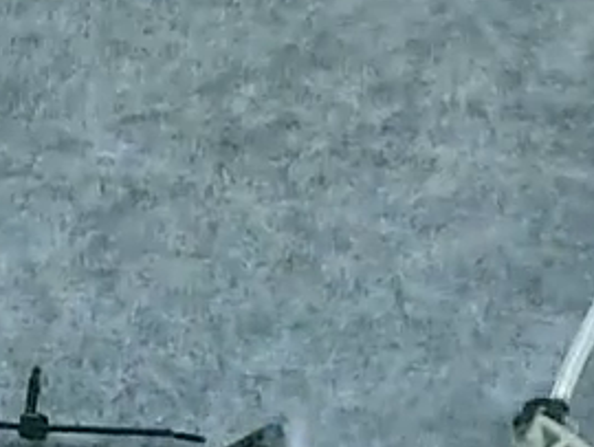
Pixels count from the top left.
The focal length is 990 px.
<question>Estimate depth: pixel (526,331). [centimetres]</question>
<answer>Roughly 18.1 cm</answer>
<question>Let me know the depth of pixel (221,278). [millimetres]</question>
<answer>Roughly 196 mm</answer>
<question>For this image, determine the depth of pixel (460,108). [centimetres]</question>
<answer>Roughly 19.5 cm</answer>
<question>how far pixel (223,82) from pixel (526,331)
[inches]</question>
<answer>Roughly 3.1 in</answer>
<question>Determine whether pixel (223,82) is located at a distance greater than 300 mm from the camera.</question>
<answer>No</answer>
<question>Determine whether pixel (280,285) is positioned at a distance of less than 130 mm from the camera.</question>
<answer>No</answer>
